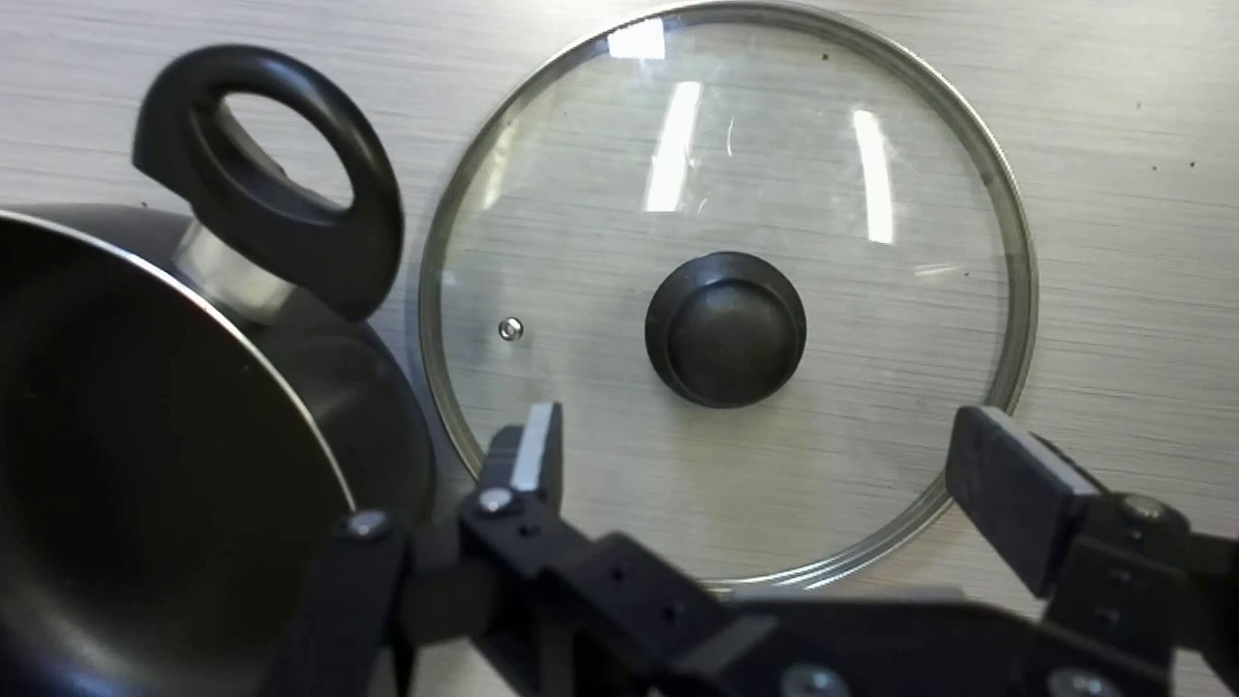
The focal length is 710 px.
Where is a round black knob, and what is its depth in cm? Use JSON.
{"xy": [724, 316], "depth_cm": 23.5}
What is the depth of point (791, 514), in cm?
30.7
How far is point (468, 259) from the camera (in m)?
0.30
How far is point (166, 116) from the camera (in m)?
0.20
